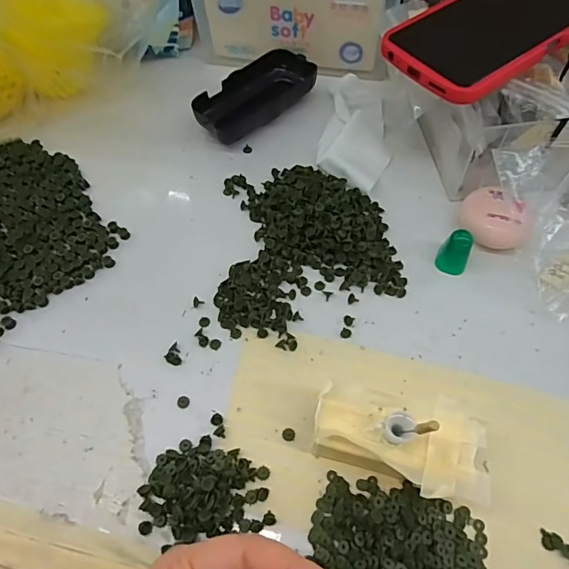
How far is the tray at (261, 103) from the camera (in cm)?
39.3
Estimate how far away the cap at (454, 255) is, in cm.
30.7
